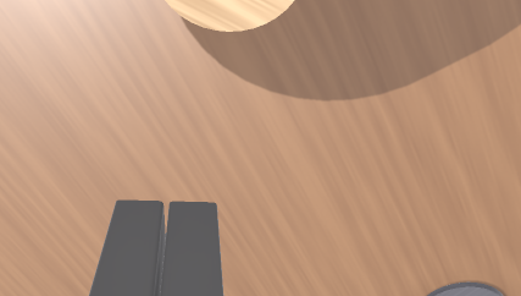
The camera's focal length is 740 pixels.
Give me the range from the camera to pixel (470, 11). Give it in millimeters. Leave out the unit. 154
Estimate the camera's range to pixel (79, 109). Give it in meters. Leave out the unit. 0.169
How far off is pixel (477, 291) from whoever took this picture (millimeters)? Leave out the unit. 210
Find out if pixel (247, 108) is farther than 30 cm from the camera nope
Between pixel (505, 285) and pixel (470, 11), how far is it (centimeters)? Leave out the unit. 9.2
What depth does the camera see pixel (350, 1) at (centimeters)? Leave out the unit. 15.2
